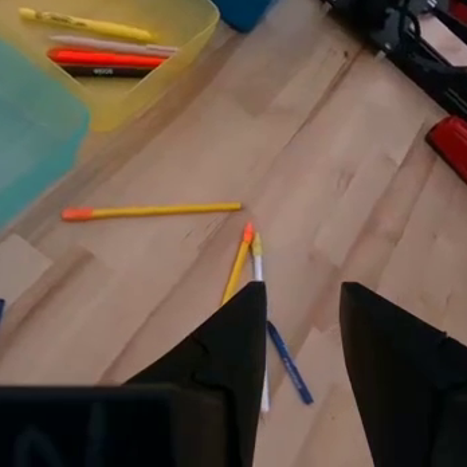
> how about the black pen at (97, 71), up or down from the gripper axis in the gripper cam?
up
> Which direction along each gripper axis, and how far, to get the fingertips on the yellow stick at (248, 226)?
0.032 meters to the left, 0.097 meters down, 0.335 meters forward
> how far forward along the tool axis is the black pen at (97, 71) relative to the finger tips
0.376 meters
